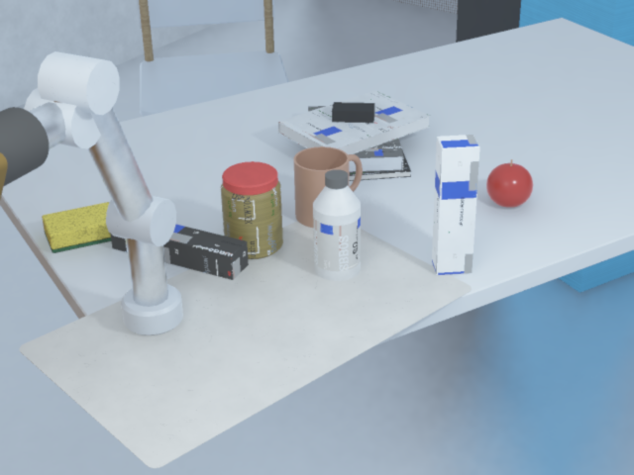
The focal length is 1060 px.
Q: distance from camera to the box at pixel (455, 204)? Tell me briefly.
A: Close to 136 centimeters.
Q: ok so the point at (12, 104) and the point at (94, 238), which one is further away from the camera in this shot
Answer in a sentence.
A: I'd go with the point at (12, 104).
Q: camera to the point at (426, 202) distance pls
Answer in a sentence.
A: Its depth is about 159 centimeters.
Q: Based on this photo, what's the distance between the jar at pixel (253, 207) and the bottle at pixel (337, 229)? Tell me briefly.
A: Looks like 12 centimeters.
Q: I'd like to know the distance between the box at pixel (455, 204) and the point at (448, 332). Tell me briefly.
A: Approximately 151 centimeters.
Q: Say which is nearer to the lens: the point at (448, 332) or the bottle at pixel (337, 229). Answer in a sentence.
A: The bottle at pixel (337, 229) is nearer.
